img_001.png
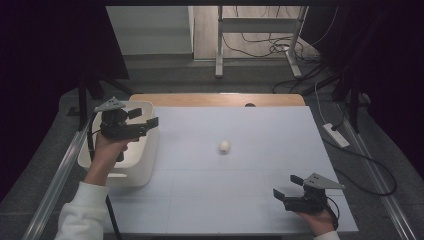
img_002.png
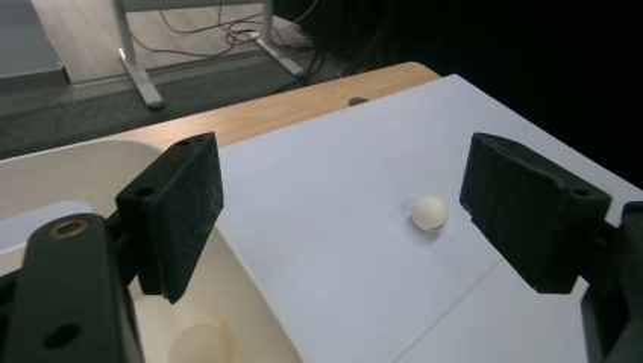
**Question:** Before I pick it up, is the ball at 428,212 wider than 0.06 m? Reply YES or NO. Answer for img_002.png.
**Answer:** NO.

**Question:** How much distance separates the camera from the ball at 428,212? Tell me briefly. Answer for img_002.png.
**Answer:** About 0.353 m from the camera.

